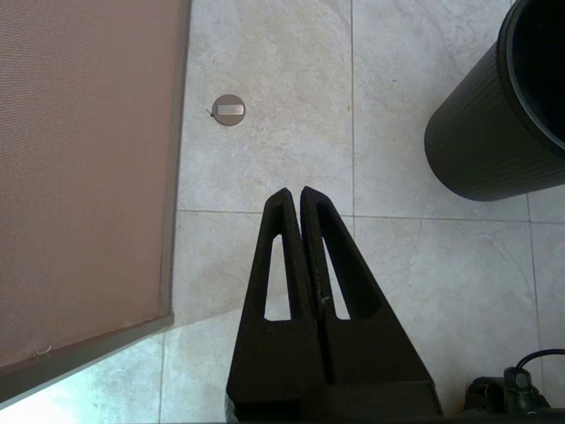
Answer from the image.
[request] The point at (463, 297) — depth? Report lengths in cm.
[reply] 67.7 cm
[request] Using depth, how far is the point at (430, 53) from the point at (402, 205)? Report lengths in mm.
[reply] 319 mm
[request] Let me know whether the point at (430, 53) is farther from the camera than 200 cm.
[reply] nope
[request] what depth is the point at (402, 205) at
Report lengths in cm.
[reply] 70.7 cm
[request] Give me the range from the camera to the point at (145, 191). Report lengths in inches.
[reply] 20.2 in
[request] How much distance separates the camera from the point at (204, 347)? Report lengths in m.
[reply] 0.632 m
